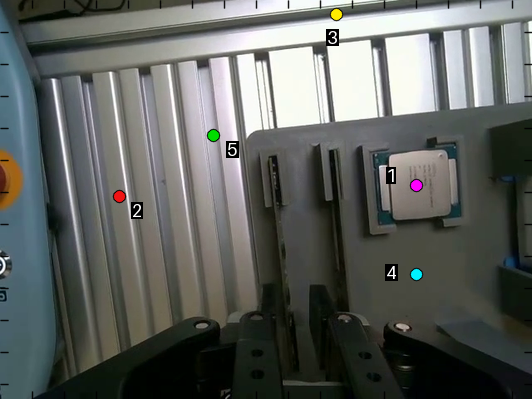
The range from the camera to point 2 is nine inches.
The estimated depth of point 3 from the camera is nine inches.
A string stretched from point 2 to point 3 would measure eight inches.
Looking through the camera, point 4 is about nine inches away.
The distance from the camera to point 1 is eight inches.
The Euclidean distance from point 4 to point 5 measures seven inches.
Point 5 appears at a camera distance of nine inches.
